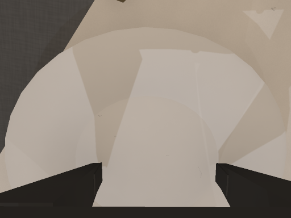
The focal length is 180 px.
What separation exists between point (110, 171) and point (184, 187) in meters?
0.065

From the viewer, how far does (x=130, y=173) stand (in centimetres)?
14.9

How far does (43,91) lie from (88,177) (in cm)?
6.2

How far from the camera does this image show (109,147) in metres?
0.141

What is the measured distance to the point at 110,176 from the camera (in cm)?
14.9

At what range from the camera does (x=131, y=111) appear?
0.133 m

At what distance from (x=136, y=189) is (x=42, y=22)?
0.146m

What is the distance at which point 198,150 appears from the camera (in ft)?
0.471

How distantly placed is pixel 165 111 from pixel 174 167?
49 millimetres

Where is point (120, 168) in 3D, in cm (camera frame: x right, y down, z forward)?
(-2.1, 5.0, 14.7)

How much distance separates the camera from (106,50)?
107mm

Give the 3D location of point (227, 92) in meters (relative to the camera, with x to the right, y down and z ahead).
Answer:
(0.056, -0.011, 0.121)

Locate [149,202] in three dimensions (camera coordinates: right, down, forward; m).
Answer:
(0.004, 0.084, 0.158)

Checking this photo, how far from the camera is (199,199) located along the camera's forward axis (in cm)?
15.8

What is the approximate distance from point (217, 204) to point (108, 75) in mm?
141

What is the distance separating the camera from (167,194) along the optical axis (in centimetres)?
15.6

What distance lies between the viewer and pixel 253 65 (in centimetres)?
12.9
